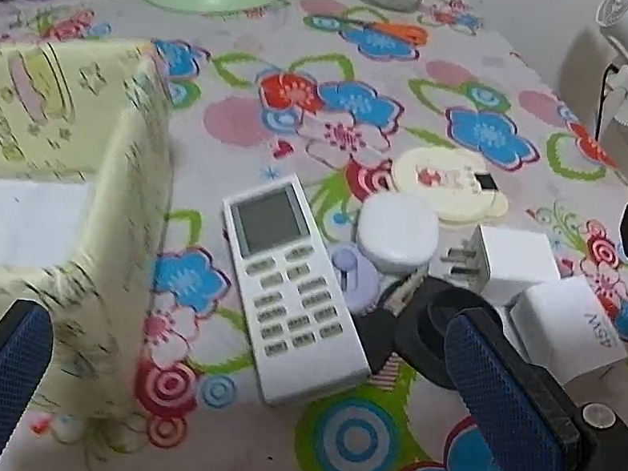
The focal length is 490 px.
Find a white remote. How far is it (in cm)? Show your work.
Location: (291, 295)
Opposite edges: (242, 305), (337, 275)
Apparent size = √((337 − 242)² + (305 − 275)²) = 100 px
Physical size ≈ 4.4 cm
Depth = focal length × physical size / apparent size = 490 × 4.4 / 100 = 21.6 cm
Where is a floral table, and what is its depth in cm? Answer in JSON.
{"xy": [400, 104], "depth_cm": 38.5}
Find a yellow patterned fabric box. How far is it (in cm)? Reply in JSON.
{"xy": [17, 246], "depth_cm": 24.3}
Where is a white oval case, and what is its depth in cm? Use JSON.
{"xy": [396, 236], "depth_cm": 25.0}
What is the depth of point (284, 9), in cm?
53.9
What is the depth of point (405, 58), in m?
0.455
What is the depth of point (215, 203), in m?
0.289
